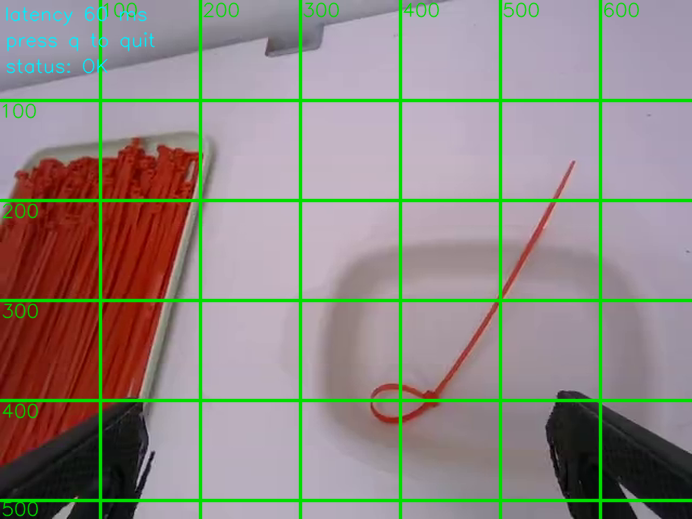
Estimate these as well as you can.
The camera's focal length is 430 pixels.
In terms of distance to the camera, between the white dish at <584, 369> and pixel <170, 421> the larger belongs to pixel <170, 421>.
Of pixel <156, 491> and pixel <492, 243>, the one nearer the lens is pixel <492, 243>.
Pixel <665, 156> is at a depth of 29 centimetres.
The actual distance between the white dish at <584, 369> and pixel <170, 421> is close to 30 centimetres.
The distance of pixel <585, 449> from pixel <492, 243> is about 20 centimetres.
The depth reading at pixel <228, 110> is 44 centimetres.
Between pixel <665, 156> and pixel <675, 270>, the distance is 8 centimetres.
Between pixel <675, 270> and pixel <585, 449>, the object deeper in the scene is pixel <675, 270>.
